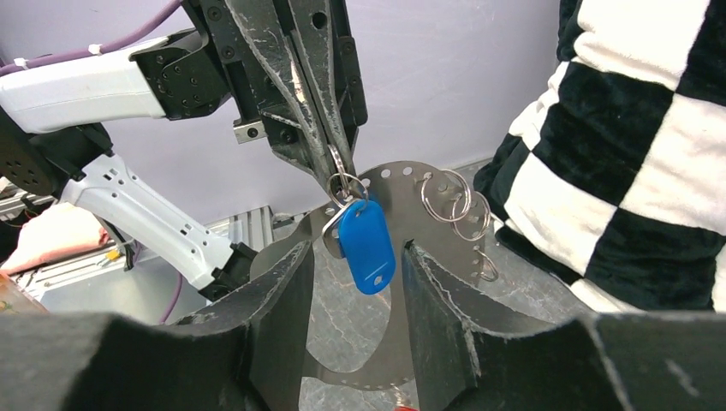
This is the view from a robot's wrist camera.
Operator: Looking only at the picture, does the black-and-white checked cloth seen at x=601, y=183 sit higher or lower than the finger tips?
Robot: Higher.
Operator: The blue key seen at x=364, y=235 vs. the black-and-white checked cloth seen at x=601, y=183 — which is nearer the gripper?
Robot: The blue key.
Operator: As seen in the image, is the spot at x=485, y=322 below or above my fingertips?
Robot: Below.
